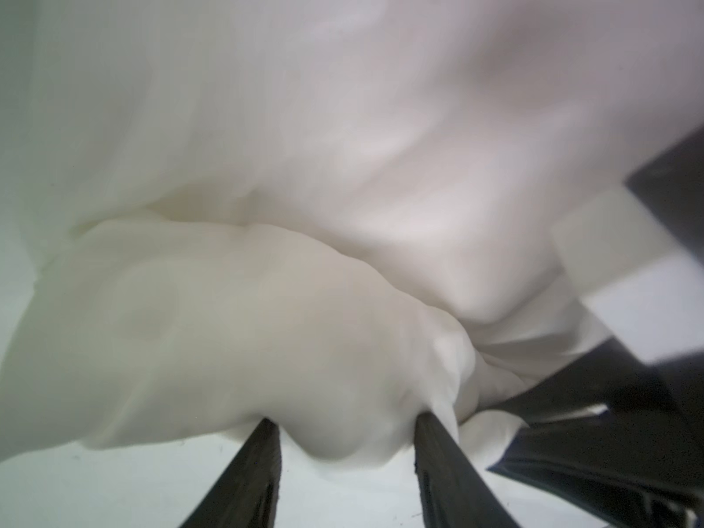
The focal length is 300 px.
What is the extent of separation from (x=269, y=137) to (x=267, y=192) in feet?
0.064

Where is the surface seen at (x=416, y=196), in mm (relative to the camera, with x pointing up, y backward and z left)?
(28, -131, -29)

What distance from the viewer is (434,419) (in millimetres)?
89

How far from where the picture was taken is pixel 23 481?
0.143m

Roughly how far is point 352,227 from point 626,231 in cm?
8.9

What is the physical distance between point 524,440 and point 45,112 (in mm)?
217

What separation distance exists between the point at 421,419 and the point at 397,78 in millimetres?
115

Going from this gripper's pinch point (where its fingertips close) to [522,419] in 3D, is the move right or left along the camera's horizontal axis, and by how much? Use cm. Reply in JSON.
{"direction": "right", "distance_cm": 8.0}

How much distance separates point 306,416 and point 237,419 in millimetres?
21

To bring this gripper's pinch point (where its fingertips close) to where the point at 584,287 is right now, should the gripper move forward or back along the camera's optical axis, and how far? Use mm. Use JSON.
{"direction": "back", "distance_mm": 26}

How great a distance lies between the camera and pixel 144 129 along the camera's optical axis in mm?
102

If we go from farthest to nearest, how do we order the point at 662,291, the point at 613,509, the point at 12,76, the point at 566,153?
the point at 566,153 > the point at 613,509 > the point at 12,76 > the point at 662,291

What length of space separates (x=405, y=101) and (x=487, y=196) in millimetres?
57

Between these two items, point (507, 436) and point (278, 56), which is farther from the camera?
point (507, 436)

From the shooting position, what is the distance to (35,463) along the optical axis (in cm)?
14.1

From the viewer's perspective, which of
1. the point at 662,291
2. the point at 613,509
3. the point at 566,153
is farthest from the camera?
the point at 566,153

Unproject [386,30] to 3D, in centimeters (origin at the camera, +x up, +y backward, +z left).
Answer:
(8.1, -10.8, -1.3)

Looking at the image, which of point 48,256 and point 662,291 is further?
point 48,256

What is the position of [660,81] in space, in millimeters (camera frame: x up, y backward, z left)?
(80, -137, -145)

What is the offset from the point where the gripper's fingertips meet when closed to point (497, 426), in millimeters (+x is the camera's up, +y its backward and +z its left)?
(-21, -42, -67)

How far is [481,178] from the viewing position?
0.134 metres

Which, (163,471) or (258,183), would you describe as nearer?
(258,183)

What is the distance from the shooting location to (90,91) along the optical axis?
97 millimetres

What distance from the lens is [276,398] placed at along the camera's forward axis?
0.298 ft

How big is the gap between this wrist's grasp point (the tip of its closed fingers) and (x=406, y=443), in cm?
1.8

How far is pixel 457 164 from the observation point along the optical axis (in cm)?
13.0

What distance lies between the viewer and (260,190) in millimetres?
118
